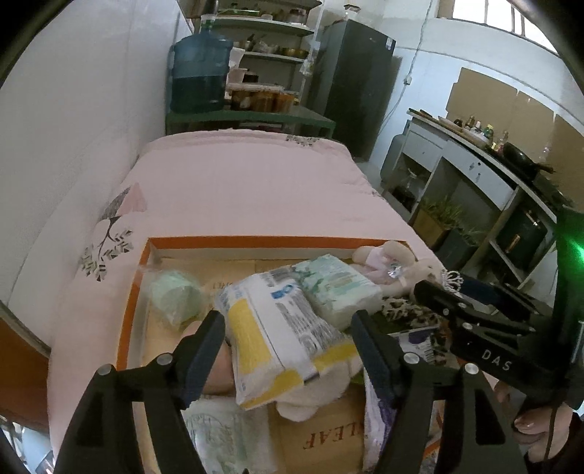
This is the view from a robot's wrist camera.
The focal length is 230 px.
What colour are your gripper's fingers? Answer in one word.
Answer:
Black
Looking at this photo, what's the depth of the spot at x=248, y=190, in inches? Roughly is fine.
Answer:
about 13 inches
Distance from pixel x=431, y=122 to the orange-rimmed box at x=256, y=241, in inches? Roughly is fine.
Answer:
about 54 inches
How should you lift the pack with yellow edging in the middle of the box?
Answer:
Grip it gently by its sides so that you don't crush or tear it.
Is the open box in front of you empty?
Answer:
No, it isn't.
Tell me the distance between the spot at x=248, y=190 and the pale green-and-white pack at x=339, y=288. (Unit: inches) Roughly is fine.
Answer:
about 9 inches
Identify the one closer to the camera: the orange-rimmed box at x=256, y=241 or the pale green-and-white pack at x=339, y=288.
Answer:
the pale green-and-white pack
